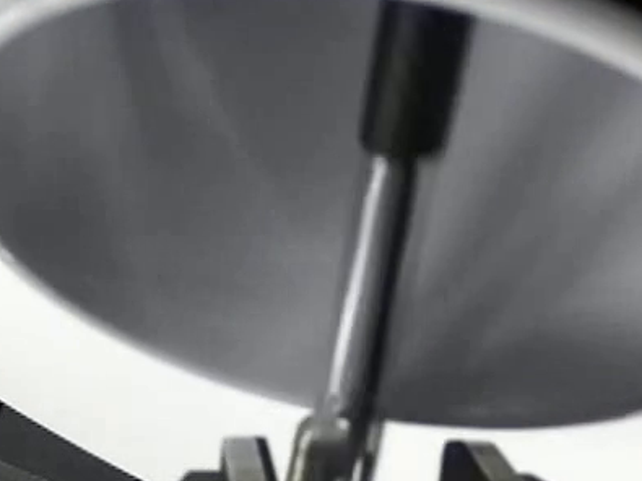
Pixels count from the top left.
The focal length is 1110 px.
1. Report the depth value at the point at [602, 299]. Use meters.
Around 0.139 meters.
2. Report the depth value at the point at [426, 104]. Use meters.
Around 0.148 meters.
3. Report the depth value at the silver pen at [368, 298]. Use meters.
Around 0.152 meters.
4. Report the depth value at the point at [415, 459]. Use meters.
Around 0.485 meters.
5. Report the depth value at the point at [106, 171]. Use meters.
Around 0.143 meters.
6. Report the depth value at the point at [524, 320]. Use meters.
Around 0.148 meters.
